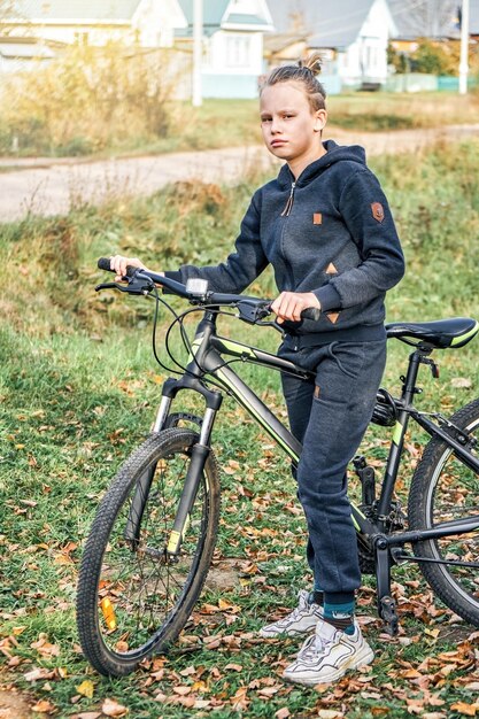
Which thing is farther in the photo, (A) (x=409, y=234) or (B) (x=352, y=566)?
(A) (x=409, y=234)

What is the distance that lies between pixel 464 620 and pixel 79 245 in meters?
6.27

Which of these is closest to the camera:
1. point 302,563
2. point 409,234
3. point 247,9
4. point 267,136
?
point 267,136

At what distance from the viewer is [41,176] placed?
10930 mm

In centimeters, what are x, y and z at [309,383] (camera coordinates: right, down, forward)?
(24, 8, 412)

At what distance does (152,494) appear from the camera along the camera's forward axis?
3.99 metres

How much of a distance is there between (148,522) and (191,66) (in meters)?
11.0

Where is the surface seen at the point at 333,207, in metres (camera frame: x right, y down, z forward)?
(0.30, -0.49, 3.86)

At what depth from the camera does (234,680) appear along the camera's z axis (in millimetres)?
4059

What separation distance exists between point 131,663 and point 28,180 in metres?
7.35

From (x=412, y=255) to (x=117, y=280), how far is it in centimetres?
780

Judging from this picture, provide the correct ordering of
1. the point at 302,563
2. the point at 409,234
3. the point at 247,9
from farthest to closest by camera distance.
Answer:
the point at 247,9, the point at 409,234, the point at 302,563

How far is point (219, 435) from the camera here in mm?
6824

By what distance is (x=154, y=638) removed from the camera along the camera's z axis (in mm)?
4148

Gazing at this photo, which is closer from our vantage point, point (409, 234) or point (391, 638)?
point (391, 638)

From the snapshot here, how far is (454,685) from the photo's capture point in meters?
4.00

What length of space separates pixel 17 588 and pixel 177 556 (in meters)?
1.19

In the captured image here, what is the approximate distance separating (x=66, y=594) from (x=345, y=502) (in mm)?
1402

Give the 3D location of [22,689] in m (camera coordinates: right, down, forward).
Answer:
(-0.73, 1.11, 4.02)

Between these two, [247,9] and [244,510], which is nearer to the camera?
[244,510]

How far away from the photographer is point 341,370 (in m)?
3.91

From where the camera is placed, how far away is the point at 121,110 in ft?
42.7

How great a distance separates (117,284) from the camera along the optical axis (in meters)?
4.00
